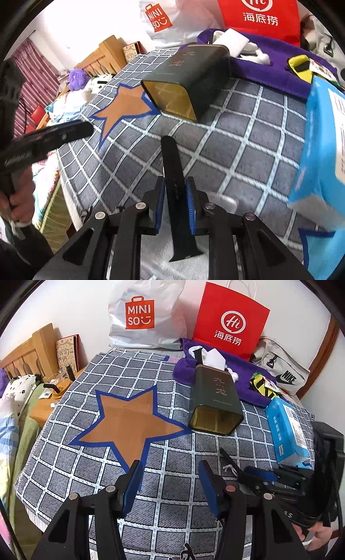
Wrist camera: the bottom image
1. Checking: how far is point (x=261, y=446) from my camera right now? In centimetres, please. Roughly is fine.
23 centimetres
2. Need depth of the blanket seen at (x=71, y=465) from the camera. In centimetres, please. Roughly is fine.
15 centimetres
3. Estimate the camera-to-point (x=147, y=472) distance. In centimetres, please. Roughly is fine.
17 centimetres
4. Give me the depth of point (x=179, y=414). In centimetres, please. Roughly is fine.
23 centimetres
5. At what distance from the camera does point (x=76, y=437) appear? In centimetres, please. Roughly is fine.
18 centimetres
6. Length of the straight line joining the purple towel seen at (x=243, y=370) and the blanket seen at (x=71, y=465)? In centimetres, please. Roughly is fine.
54 centimetres
